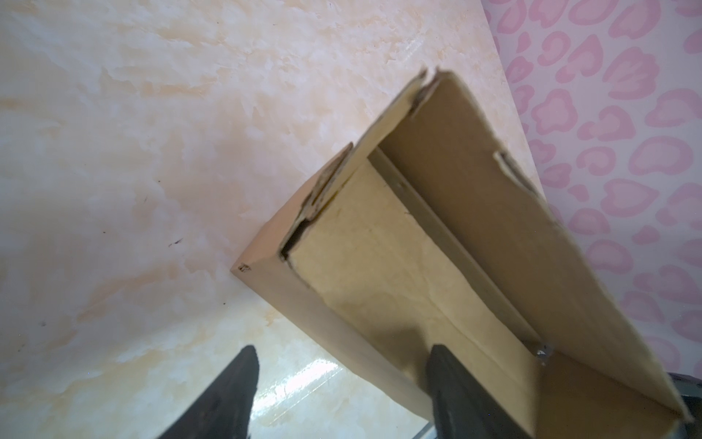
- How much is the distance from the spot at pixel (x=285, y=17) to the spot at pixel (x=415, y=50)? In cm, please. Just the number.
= 22.6
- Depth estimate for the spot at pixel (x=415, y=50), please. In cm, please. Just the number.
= 40.4
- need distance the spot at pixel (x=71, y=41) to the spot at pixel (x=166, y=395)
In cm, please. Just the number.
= 25.1
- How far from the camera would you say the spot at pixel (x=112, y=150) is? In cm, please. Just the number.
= 18.1
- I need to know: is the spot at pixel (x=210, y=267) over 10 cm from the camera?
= Yes
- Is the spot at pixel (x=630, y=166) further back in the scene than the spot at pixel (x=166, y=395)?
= Yes
